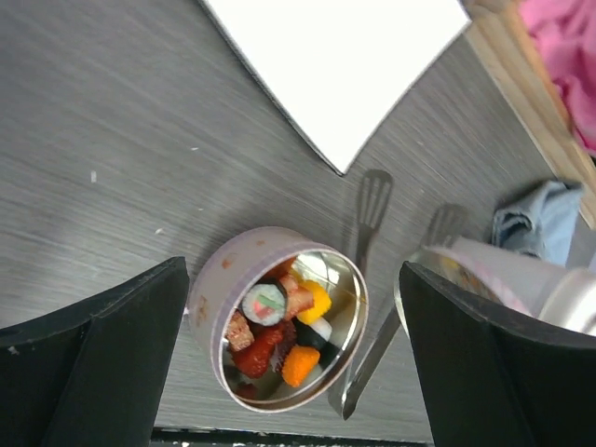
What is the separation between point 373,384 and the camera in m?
0.450

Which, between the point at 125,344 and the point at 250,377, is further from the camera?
the point at 250,377

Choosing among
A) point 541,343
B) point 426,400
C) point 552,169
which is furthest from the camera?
point 552,169

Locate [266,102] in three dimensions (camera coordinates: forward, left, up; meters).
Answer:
(0.288, 0.025, 0.096)

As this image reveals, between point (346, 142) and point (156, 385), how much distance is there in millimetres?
247

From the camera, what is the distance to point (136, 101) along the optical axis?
238 millimetres

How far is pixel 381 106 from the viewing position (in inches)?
13.00

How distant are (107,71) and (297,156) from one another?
0.501ft

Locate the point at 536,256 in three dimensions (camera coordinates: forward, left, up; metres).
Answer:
(0.475, -0.313, -0.041)

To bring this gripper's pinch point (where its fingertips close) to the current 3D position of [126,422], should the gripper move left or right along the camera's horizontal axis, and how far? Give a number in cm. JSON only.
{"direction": "left", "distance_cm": 4.4}

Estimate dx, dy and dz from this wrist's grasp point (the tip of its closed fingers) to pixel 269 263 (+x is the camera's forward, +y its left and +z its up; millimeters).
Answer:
(100, 17, -9)

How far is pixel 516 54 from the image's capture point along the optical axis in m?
0.380

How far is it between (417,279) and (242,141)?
0.645ft

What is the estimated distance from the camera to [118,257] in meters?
0.255

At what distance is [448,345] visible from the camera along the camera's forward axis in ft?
0.339

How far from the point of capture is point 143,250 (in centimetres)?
26.4

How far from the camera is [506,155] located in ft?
1.600

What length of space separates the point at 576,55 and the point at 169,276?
1.846ft

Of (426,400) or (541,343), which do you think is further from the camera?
(426,400)

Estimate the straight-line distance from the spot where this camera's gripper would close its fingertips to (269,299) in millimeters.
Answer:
137

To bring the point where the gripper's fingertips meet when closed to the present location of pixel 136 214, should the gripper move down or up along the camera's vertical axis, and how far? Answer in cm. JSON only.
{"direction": "up", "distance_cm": 2.4}

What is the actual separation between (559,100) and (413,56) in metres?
0.222

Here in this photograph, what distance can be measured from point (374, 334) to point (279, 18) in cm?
33.9

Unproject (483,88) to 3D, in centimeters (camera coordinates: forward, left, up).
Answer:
(43.0, -22.0, 16.3)

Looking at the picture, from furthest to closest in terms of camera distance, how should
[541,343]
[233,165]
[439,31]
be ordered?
[439,31]
[233,165]
[541,343]

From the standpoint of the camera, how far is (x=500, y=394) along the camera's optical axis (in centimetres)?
7.7

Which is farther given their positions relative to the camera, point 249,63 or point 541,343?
point 249,63
